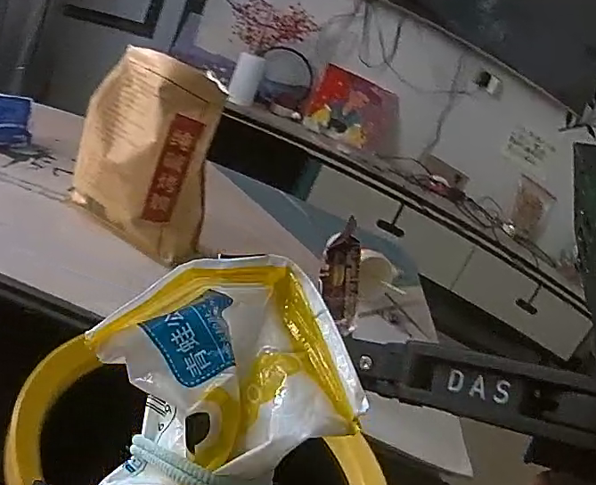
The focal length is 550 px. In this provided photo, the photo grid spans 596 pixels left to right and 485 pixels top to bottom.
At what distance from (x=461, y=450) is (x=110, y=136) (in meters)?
0.599

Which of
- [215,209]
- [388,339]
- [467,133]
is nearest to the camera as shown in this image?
[388,339]

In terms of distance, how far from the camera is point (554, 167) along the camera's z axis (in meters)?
2.183

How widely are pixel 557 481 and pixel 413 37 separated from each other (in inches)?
84.68

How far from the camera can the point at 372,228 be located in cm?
195.3

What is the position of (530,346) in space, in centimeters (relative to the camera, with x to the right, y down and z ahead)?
(97.1, 36.5, 208.4)

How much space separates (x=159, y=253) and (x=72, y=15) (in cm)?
187.3

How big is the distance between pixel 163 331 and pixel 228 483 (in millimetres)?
31

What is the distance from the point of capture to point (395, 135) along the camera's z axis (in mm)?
2217

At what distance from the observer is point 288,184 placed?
6.270 ft

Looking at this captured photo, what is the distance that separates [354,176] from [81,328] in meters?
1.455

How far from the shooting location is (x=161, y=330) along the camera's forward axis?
100mm

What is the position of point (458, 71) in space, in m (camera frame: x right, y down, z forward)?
(0.675, -0.706, 2.101)

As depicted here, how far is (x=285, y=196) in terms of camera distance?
1182 millimetres

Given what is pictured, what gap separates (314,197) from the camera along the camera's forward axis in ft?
6.314

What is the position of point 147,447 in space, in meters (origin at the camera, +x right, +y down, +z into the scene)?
(-0.027, 0.037, 0.091)

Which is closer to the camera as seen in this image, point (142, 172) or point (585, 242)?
point (585, 242)

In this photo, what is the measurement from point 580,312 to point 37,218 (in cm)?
200.4

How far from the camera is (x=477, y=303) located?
202.7 cm

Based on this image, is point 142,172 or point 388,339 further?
point 388,339

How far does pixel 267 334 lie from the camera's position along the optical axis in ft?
0.343

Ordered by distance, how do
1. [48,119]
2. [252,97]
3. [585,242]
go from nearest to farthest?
[585,242] → [48,119] → [252,97]

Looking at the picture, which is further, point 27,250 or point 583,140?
point 583,140
